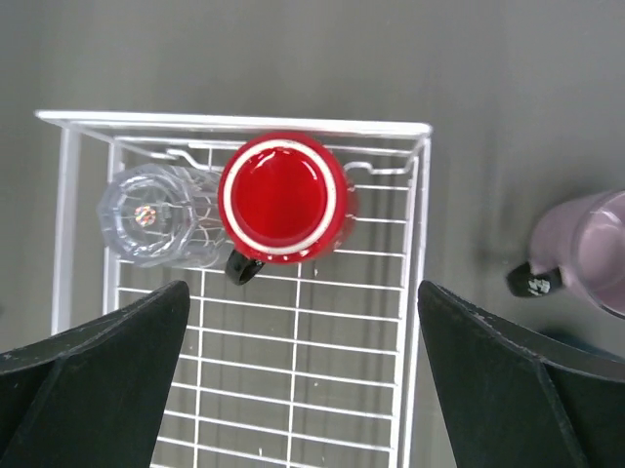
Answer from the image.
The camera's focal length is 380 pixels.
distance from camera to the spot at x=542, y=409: 7.1 centimetres.
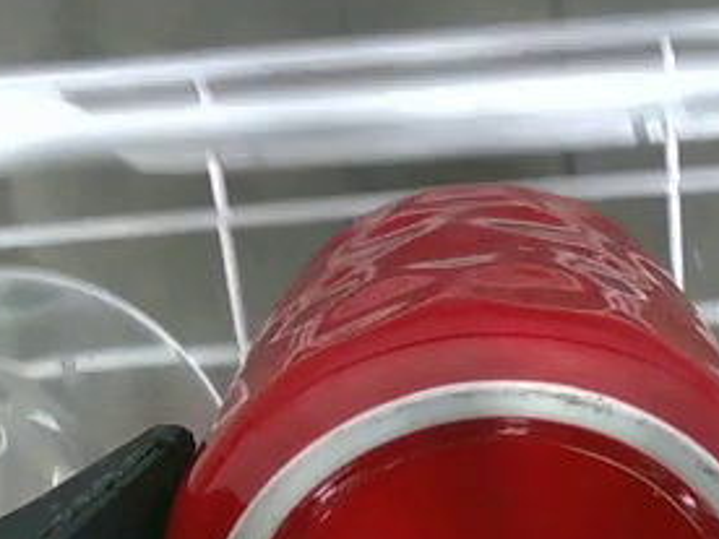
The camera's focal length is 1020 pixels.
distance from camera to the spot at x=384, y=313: 11.9 centimetres.
